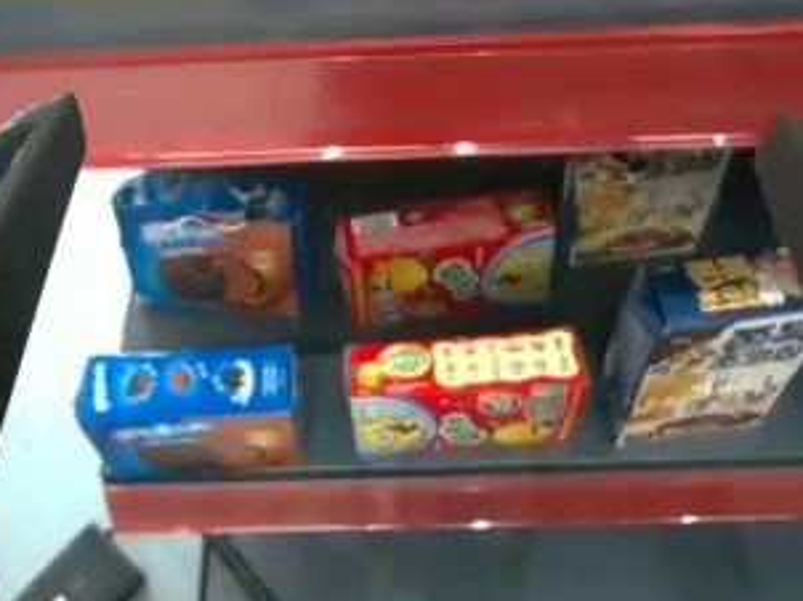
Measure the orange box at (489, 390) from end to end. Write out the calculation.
Real span ~ 14.1 cm
Edges: (350, 401), (586, 383)
Span in pixels = sqrt((586 - 350)**2 + (401 - 383)**2) = 237 px
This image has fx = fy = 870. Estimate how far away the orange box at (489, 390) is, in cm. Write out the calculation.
Depth = focal length * real span / span in pixels = 870 * 14.1 / 237 = 51.8 cm
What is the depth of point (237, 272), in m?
0.611
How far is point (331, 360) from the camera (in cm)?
60.5
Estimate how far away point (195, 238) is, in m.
0.597
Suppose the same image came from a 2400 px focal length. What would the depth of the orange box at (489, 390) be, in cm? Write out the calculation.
Depth = focal length * real span / span in pixels = 2400 * 14.1 / 237 = 142.8 cm
